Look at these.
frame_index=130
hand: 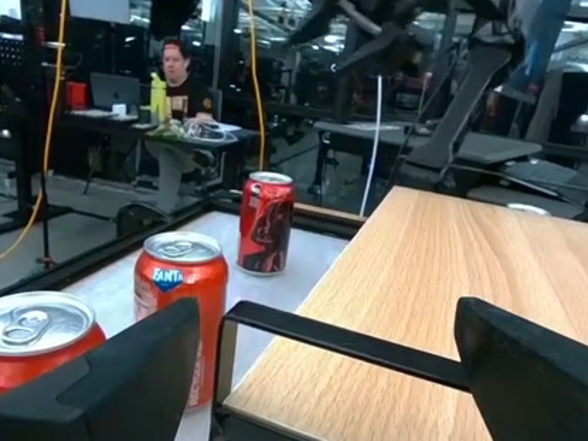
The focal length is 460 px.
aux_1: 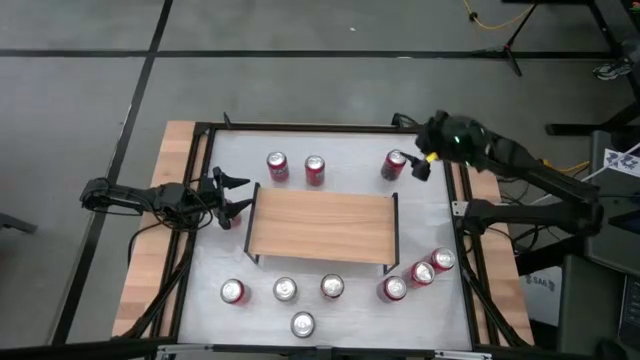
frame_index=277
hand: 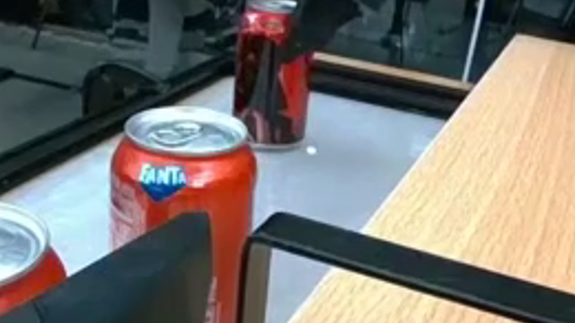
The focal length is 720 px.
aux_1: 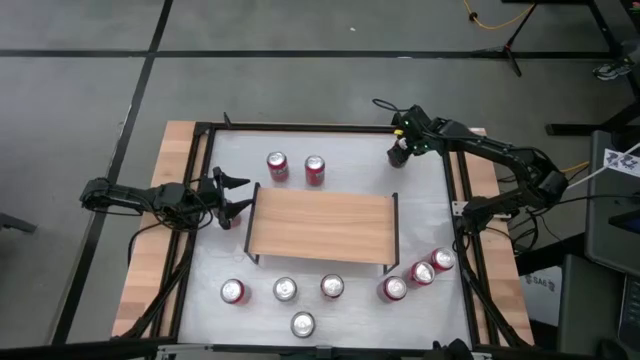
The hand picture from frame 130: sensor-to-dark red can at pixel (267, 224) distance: 21.9 inches
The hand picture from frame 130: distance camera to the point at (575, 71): 135.1 inches
